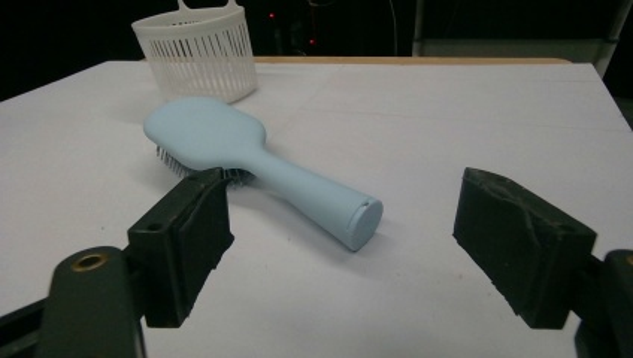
Input: From the camera, how far is point <309, 35>, in cm?
Output: ~182.6 centimeters
Input: Could you work out the distance between point <324, 191> and point <518, 66>, in cm?
Output: ~32.3 centimeters
Input: Checking: how far is point <475, 311> from my camera right now, in cm?
Output: ~15.1 centimeters
